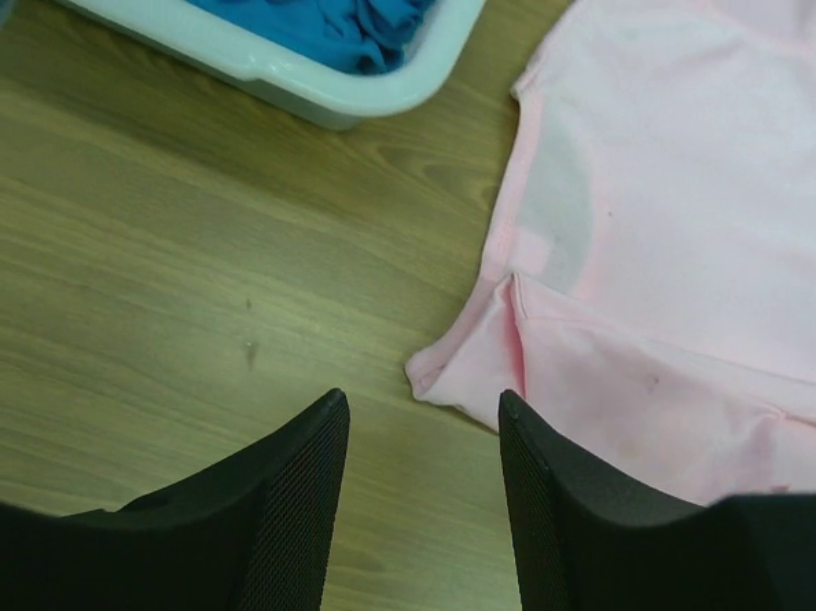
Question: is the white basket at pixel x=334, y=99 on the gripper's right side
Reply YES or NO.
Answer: NO

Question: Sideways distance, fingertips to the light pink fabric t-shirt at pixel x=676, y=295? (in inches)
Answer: Right by 5.9 inches

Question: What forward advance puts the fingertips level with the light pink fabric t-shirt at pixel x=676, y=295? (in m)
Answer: ~0.148 meters

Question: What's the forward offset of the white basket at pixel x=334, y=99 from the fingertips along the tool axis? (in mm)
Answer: ~105 millimeters

